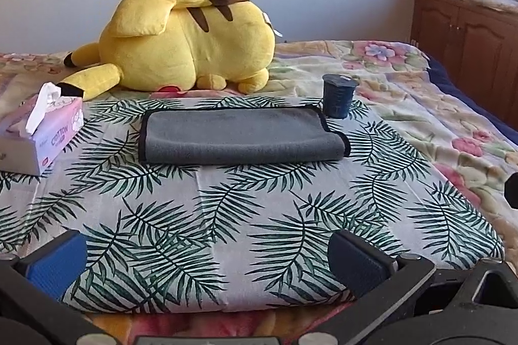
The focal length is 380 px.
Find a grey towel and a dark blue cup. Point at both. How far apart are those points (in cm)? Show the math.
Grey towel: at (269, 135), depth ≈ 56.0 cm
Dark blue cup: at (339, 87), depth ≈ 62.8 cm
Gap across the image ≈ 16.3 cm
Depth gap = 62.8 - 56.0 = 6.8 cm
Distance = √(gap across the image² + depth gap²) = √(16.3² + 6.8²) = 17.7 cm
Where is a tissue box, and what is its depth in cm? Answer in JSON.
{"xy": [28, 155], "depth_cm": 44.6}
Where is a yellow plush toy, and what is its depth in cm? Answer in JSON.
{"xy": [165, 37], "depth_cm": 75.0}
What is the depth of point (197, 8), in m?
0.788
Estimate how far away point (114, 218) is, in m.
0.396
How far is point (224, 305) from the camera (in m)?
0.296
